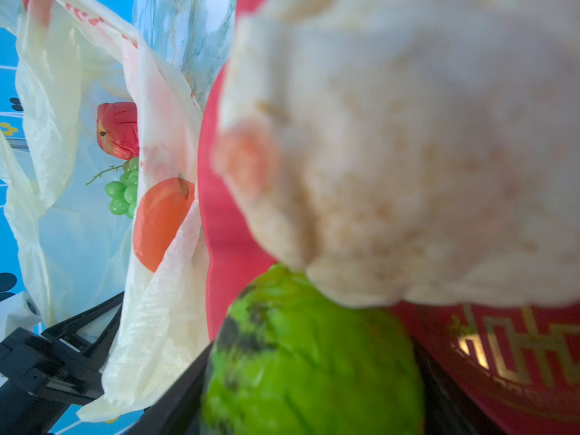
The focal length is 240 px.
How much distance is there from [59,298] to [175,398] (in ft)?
1.073

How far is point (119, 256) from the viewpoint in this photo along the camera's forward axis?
1.116 feet

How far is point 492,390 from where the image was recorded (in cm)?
7.8

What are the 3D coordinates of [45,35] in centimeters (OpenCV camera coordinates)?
(-17.9, -12.6, 19.4)

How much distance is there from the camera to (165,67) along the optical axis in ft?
0.554

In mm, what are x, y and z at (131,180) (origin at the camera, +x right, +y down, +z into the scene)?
(-177, -39, 290)

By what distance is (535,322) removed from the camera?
6.8 centimetres

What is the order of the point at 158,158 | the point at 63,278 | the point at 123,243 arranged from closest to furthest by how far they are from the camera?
the point at 158,158 < the point at 63,278 < the point at 123,243

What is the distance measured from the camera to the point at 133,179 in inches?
11.41

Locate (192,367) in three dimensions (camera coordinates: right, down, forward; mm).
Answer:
(-29, 43, 78)

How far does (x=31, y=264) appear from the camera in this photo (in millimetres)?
279

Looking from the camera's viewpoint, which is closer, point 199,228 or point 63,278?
point 199,228

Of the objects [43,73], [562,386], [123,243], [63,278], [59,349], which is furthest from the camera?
[123,243]

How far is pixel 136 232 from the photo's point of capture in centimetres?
14.8

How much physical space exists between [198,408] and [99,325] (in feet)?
1.003

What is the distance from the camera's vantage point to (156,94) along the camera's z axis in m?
0.154

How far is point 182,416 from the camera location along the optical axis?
65 millimetres

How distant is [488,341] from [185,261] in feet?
0.483

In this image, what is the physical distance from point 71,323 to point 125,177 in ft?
0.526

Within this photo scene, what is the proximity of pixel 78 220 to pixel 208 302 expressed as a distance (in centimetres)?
27.6

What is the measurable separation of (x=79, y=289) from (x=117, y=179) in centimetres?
13.1

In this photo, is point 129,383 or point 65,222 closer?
point 129,383

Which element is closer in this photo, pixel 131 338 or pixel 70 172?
pixel 131 338
